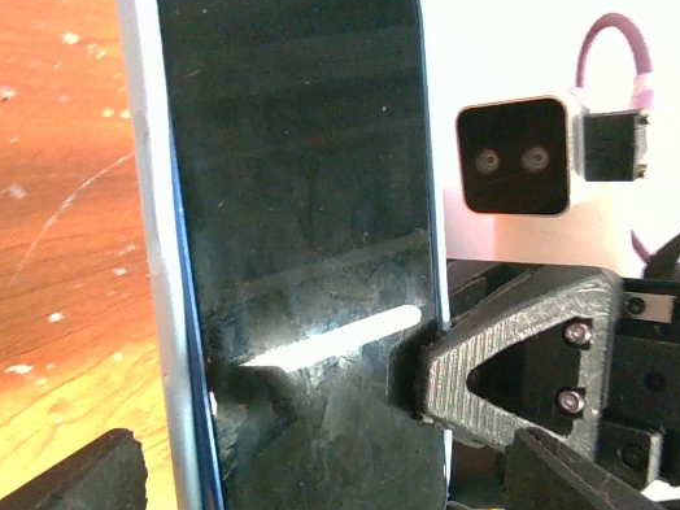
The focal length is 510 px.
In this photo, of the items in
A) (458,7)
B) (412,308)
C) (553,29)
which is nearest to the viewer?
(412,308)

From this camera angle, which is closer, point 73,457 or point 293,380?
point 73,457

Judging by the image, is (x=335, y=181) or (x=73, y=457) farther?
(x=335, y=181)

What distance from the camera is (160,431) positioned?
0.235 meters

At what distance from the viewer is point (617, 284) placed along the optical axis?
16.3 centimetres

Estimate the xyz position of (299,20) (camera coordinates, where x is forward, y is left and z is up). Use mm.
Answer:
(101, 8, 46)

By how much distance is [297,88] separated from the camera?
0.332ft

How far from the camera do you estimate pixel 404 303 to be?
0.406 ft

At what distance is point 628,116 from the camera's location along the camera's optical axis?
0.168 m

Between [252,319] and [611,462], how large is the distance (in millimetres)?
130

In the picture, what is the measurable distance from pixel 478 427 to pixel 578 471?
63mm

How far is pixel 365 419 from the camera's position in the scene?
0.377ft

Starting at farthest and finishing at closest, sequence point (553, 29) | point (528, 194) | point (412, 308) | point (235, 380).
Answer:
1. point (553, 29)
2. point (528, 194)
3. point (412, 308)
4. point (235, 380)

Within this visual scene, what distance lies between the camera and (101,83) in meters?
0.266

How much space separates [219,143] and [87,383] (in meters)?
0.167

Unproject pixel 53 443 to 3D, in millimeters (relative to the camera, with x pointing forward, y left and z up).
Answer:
(192, 113, -74)

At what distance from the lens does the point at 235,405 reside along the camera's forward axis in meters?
0.091

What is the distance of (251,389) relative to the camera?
3.68 inches

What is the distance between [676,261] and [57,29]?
0.315m

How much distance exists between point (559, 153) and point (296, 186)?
0.113 meters

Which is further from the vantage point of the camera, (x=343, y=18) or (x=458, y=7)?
(x=458, y=7)

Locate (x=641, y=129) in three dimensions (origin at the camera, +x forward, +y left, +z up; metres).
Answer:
(0.169, -0.098, 0.041)

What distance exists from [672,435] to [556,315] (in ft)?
0.185
